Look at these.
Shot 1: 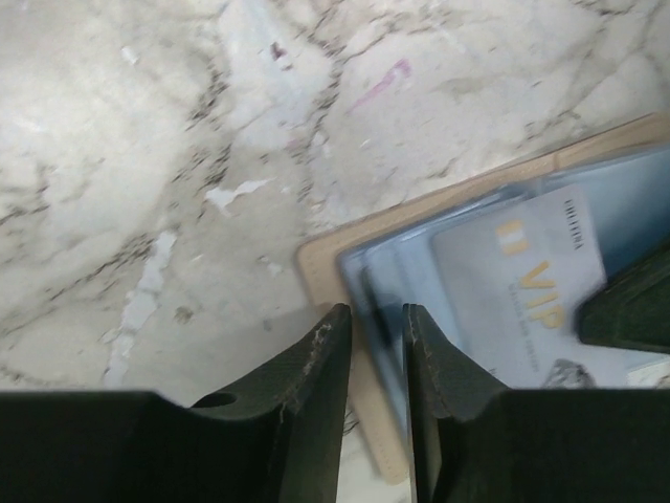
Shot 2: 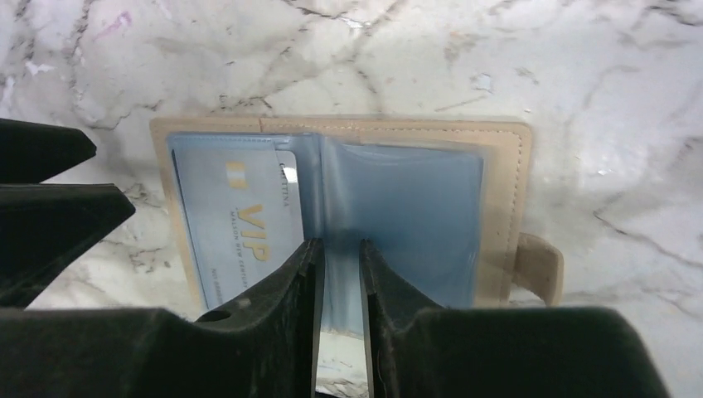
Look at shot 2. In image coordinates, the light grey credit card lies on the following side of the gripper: left.
